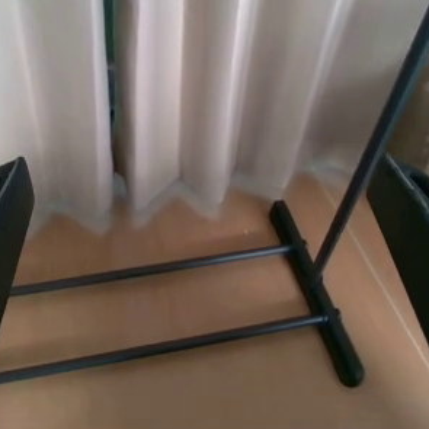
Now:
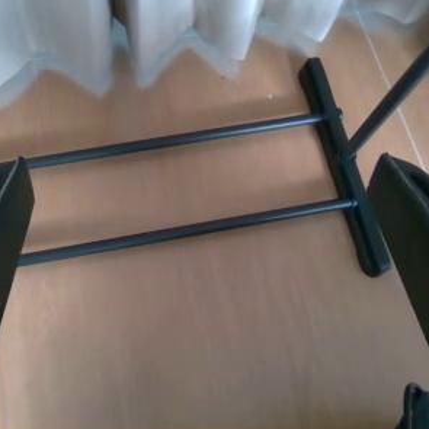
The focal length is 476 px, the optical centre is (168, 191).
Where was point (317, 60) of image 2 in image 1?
[282, 202]
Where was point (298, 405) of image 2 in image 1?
out of view
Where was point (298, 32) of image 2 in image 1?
[265, 182]
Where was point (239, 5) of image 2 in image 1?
[215, 156]
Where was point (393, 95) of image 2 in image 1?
[341, 212]
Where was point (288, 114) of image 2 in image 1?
[262, 245]
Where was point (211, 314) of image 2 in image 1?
[203, 425]
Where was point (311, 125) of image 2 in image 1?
[282, 254]
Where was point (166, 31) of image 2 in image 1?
[157, 179]
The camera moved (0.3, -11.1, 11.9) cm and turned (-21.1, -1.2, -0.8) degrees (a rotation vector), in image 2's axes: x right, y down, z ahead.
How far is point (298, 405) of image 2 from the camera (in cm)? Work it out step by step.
Match in image 1: out of view, so can't triangulate
Estimated depth: about 69.3 cm
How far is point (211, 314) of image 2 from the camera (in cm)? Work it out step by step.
Match in image 1: (203, 425)
Lens distortion: small
Without the rotation = (203, 425) rotated by (21.1, 1.2, 0.8) degrees = (207, 234)
Shift in y = 234 - 314 = -80 px
Pixels from centre = 234 - 191 = 43 px
Depth = (focal length * move down - pixels from centre * move ahead) / shift = (476 * (-11.1) - 43 * 11.9) / (-80) = (-5283.6 - 511.7) / (-80) = -5795.3 / (-80) = 72.4 cm
